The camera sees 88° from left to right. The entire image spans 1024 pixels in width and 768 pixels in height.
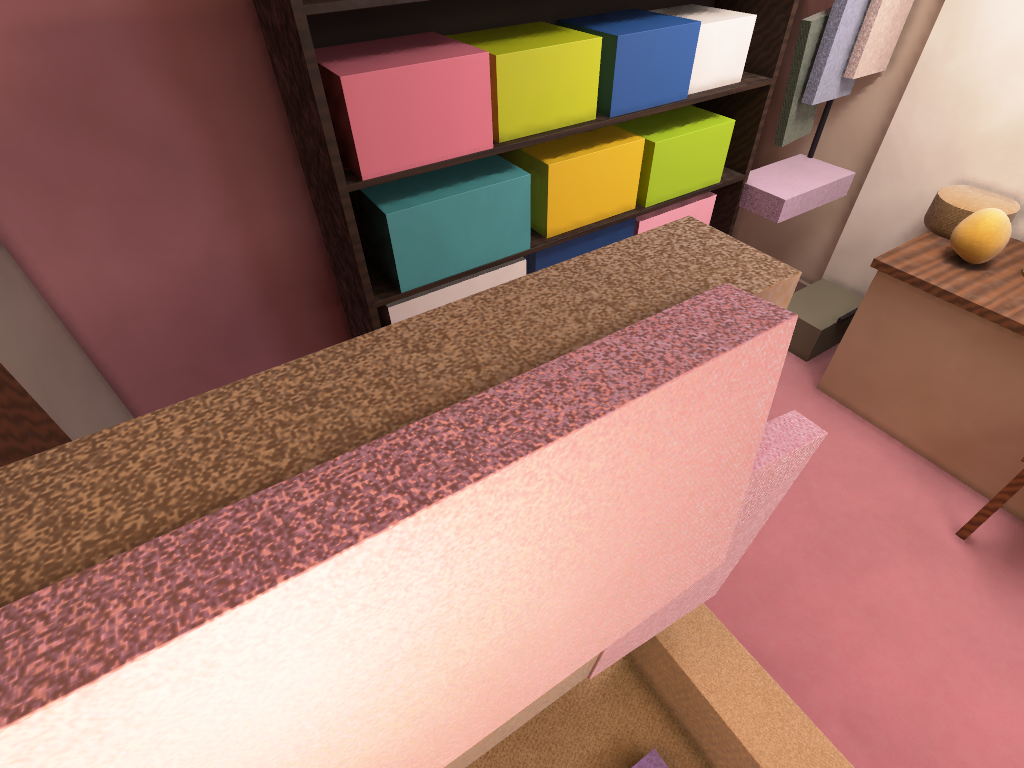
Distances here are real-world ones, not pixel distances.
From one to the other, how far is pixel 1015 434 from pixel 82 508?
283.2 centimetres

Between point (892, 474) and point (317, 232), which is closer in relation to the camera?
point (317, 232)

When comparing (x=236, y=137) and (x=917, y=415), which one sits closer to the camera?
(x=236, y=137)

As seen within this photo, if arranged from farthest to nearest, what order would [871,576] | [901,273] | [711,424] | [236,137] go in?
[901,273] → [871,576] → [236,137] → [711,424]

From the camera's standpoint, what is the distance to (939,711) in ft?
5.505

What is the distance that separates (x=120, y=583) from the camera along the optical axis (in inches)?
11.87

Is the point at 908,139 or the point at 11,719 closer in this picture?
the point at 11,719

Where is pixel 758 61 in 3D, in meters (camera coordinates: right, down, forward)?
(1.081, -1.414, 2.309)

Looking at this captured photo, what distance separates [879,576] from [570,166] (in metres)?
1.956

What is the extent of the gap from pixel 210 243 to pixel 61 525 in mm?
1836

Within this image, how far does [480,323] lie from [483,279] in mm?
1608

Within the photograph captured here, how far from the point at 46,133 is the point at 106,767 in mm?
1876

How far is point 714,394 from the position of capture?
0.452 m

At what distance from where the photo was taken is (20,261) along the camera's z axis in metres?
1.633

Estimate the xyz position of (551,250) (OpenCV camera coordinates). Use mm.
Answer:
(166, -561, 2215)

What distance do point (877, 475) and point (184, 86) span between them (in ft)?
9.912

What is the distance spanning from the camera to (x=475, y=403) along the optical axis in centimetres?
40.2

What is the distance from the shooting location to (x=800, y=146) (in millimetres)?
3029

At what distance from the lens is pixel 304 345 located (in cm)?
234.4

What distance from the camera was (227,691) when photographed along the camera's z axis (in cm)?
31.3

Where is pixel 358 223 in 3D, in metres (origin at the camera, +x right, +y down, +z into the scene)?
(-0.593, -0.620, 2.034)

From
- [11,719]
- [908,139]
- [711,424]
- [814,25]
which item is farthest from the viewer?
[908,139]

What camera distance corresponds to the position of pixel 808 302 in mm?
2922
